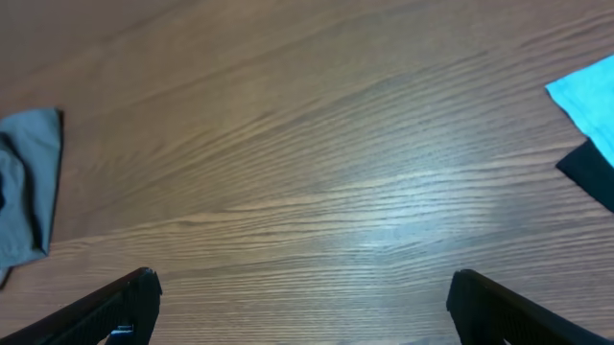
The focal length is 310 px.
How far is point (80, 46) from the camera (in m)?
0.60
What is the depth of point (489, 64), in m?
0.33
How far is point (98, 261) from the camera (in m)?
0.47
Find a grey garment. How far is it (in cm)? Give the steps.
Pixel: (29, 182)
Opposite edges: (31, 110), (31, 261)
Size in the image = 261 − 110 = 151 px
Real size ≈ 26.8 cm
Depth = focal length × real size / size in the image = 310 × 26.8 / 151 = 55.0 cm
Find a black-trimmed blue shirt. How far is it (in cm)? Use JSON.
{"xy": [590, 96], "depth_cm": 29.3}
